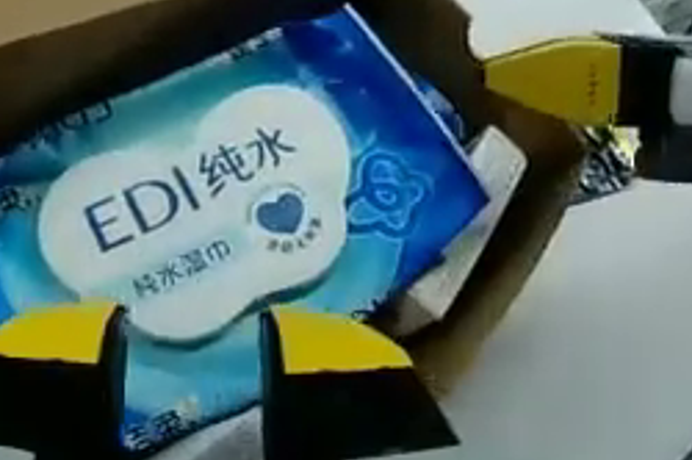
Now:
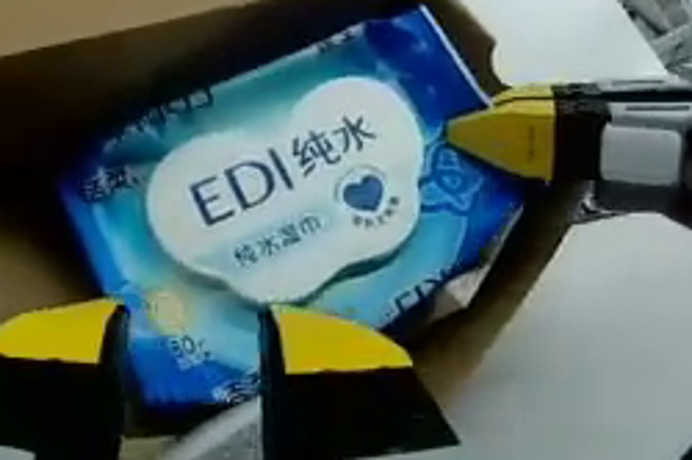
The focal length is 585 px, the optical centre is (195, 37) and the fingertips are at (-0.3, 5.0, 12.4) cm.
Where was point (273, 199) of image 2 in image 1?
[177, 222]
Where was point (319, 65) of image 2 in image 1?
[233, 72]
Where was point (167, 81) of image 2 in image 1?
[77, 91]
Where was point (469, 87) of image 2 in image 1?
[405, 87]
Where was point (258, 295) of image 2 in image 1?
[159, 329]
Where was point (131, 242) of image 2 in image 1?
[22, 270]
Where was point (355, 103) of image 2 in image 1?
[272, 113]
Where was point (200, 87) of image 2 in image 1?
[100, 99]
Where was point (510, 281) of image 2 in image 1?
[499, 273]
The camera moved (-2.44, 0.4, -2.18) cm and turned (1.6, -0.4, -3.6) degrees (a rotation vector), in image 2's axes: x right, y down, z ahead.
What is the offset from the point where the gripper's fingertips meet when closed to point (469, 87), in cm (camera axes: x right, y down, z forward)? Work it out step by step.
Same point in image 1: (405, 87)
Lens distortion: too large to triangulate
Estimated depth ≈ 22.5 cm
Right of the camera ≈ 11.4 cm
Down from the camera ≈ 2.1 cm
Offset = (right, down, depth) - fingertips = (11.4, 2.1, 22.5) - (-0.3, 5.0, 12.4) = (11.7, -2.9, 10.1) cm
Between the fingers? no
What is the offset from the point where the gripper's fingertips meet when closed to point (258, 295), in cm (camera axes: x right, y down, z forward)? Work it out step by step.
Same point in image 1: (159, 329)
Lens distortion: too large to triangulate
Estimated depth ≈ 18.3 cm
Right of the camera ≈ 2.1 cm
Down from the camera ≈ 8.7 cm
Offset = (right, down, depth) - fingertips = (2.1, 8.7, 18.3) - (-0.3, 5.0, 12.4) = (2.4, 3.7, 5.9) cm
Between the fingers? no
